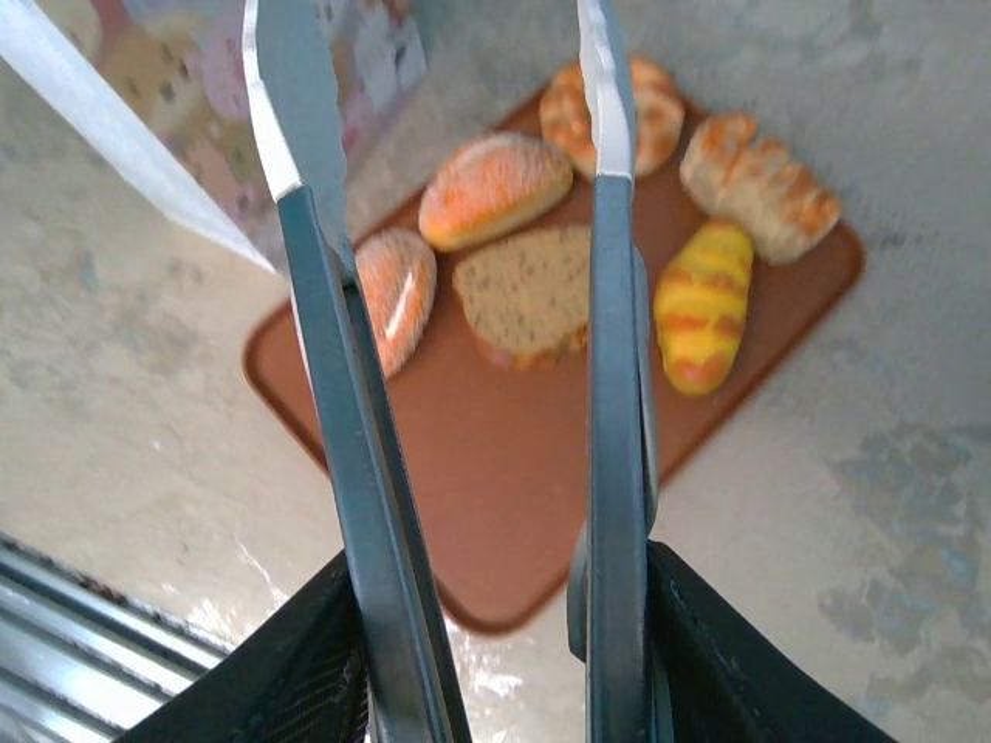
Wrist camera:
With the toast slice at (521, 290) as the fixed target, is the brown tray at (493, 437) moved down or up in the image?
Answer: up
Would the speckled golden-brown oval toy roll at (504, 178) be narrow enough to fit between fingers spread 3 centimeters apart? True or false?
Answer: false
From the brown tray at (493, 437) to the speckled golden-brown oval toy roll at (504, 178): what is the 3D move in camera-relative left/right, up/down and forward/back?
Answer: right: 0.7 centimeters, up: 17.0 centimeters, back: 0.5 centimeters
